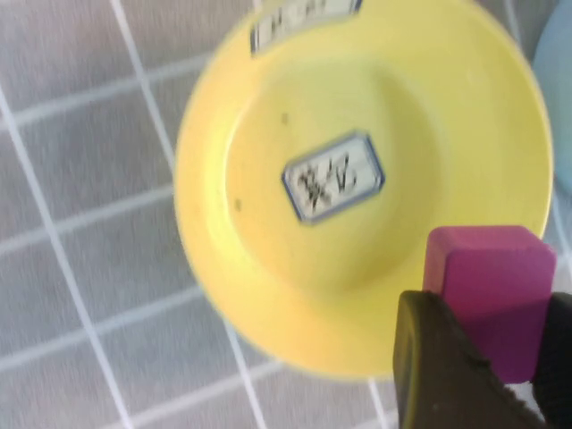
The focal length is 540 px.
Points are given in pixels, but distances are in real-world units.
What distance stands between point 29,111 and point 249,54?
8.0 cm

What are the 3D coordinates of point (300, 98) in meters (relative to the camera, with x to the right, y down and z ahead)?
(0.005, -0.045, 0.201)

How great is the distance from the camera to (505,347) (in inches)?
4.51

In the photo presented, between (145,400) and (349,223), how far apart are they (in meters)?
0.103

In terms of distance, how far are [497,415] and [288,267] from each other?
147mm

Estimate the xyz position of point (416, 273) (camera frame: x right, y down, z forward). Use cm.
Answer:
(5.0, 2.1, 21.1)

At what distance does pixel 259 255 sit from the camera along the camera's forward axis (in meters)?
0.206

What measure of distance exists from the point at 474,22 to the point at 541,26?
66 mm

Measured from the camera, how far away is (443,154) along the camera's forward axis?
20.7 centimetres

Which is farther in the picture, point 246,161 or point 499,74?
point 246,161

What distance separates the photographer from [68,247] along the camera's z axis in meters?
0.196

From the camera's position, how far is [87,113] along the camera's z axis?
0.192m

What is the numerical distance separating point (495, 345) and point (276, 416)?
0.407ft

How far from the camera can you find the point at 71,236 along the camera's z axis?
196mm

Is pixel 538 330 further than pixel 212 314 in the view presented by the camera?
No

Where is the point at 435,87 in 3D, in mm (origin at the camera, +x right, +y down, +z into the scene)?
(53, -48, 197)

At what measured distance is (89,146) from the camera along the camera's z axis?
0.636 ft

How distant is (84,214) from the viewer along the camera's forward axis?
0.643 ft

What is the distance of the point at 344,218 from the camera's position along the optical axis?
21.0cm

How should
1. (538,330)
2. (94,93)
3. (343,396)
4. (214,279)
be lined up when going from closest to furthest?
(538,330) < (214,279) < (94,93) < (343,396)

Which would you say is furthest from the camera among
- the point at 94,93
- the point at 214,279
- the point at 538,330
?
the point at 94,93

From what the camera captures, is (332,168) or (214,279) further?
(332,168)
